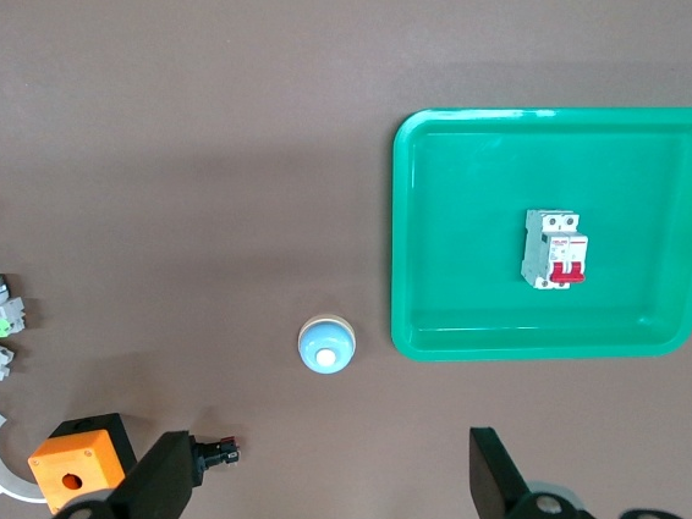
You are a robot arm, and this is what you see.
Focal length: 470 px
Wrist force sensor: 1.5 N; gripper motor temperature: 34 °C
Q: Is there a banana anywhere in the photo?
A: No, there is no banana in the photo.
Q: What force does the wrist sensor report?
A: The wrist force sensor reports 1.5 N.
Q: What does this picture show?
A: A view from above of a greyish-brown surface with a green tray holding a white device with a red switch, a round blue-and-white object, an orange and black block, and dark gripper fingers at the bottom edge.
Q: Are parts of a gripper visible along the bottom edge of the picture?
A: Yes, dark gripper parts.
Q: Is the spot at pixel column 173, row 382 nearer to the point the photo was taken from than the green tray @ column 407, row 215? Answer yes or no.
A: No
